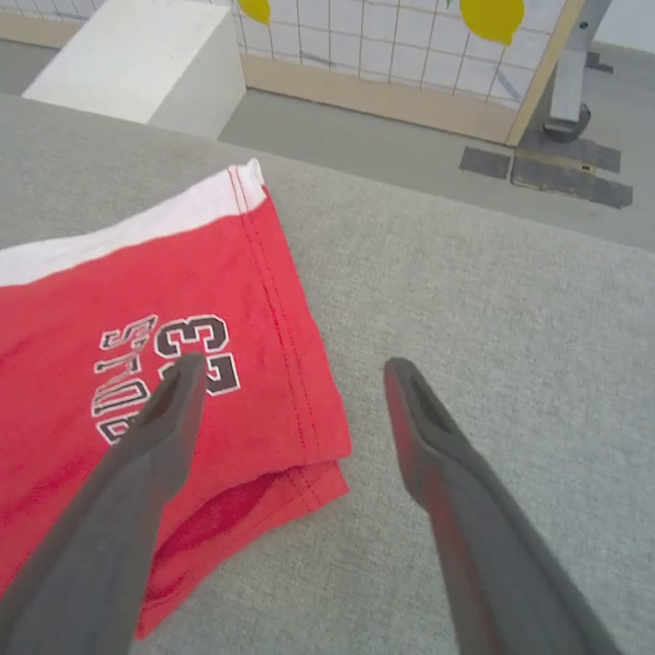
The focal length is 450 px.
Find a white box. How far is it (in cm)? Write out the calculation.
Position in the image: (142, 59)
Opposite edges: (70, 40), (243, 78)
Span in pixels = sqrt((243 - 70)^2 + (78 - 40)^2) = 177 px
Actual span: about 28.3 cm
Distance from the camera = focal length * actual span / span in pixels = 450 * 28.3 / 177 = 71.9 cm
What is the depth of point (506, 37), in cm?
57.3
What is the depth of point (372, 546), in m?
0.167
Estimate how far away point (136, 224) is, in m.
0.235
